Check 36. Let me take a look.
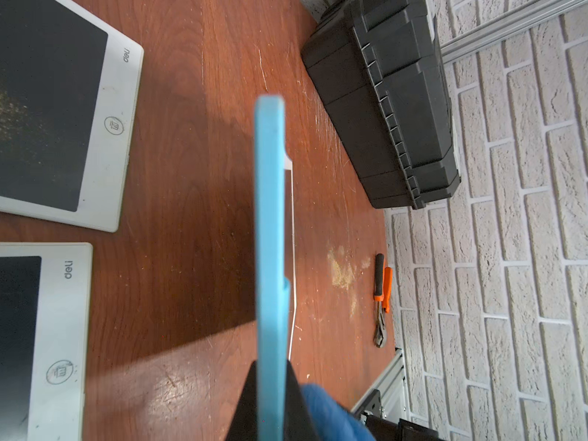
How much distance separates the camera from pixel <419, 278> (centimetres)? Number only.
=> 70.5
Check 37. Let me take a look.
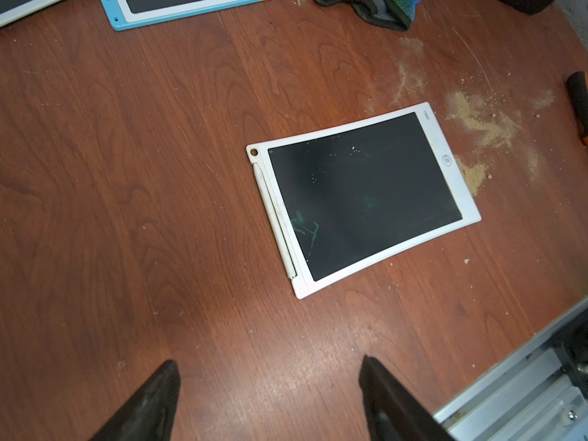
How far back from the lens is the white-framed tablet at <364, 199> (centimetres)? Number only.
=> 28.8
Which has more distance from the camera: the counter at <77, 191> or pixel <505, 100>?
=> pixel <505, 100>
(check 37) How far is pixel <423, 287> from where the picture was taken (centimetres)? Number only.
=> 28.6
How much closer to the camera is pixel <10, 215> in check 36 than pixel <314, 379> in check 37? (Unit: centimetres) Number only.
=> 9.8
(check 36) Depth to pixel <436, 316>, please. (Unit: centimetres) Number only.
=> 67.8
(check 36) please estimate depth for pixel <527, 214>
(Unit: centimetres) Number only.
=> 58.9
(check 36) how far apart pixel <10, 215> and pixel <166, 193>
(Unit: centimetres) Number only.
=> 10.0
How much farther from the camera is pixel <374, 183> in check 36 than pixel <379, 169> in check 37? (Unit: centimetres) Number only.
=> 28.9
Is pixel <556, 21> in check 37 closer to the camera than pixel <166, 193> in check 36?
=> nope
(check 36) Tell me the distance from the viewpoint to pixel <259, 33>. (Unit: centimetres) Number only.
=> 35.1
